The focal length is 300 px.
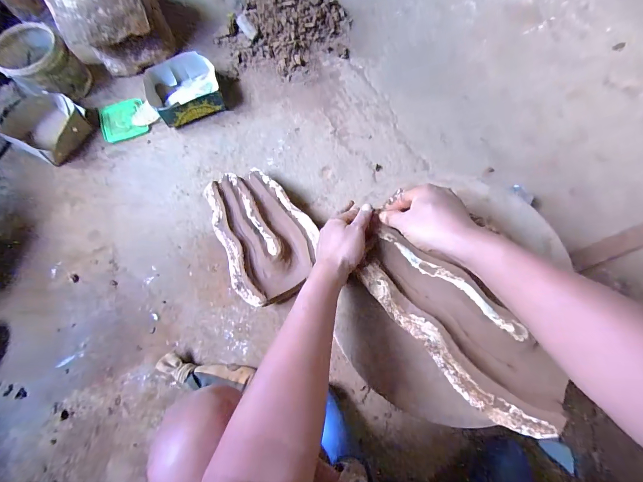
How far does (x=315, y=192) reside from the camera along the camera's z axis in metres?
0.829

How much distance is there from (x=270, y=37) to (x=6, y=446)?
1238mm

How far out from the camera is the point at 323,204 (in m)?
0.821

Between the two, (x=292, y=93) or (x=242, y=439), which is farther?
(x=292, y=93)

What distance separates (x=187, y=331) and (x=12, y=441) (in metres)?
0.417

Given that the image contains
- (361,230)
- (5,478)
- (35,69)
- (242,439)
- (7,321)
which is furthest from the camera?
(35,69)

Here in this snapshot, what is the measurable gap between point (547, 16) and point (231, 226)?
1233 millimetres

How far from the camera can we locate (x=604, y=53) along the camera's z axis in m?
0.924

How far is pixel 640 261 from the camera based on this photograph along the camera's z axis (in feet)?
2.467

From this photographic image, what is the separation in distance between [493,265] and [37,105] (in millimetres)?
1191

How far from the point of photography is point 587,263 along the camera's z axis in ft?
2.525

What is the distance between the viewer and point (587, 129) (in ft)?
2.923

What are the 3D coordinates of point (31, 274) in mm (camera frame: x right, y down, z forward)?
(-749, 88, 768)

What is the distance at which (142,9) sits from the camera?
32.35 inches

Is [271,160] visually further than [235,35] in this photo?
No

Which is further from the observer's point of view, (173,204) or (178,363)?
(173,204)

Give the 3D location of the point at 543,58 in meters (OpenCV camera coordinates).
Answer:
(0.697, -0.574, 0.935)

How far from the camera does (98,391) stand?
2.250 ft

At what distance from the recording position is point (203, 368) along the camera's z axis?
66.3 cm

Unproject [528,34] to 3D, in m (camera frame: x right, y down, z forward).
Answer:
(0.673, -0.670, 0.966)

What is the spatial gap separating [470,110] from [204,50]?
85.7cm

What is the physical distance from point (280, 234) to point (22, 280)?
0.676 meters

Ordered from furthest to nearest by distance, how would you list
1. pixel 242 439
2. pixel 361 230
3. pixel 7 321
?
pixel 7 321 > pixel 361 230 > pixel 242 439
